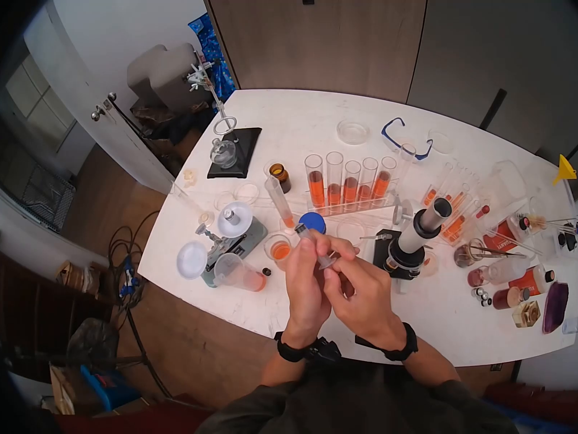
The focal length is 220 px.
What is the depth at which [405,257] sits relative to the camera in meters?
0.290

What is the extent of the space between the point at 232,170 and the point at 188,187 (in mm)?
152

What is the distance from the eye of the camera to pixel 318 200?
469mm

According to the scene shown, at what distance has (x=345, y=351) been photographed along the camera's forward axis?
35.5cm

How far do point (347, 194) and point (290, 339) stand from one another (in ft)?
1.018

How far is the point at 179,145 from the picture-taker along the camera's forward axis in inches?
46.61

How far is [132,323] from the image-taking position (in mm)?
981

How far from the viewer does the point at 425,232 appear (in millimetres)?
226

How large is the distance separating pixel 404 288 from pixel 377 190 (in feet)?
0.724

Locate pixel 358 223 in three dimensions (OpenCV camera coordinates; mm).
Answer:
(157, 16, 488)

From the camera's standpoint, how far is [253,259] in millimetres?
478

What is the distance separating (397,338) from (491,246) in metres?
0.391

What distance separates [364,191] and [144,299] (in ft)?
5.088

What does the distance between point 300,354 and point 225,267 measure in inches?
10.28

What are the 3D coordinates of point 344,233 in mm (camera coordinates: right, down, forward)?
(123, 37, 481)

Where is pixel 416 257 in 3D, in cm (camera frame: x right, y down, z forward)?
(18.6, 6.1, 28.5)

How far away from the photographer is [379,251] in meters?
0.366

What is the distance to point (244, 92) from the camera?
787mm

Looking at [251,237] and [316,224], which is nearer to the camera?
[316,224]
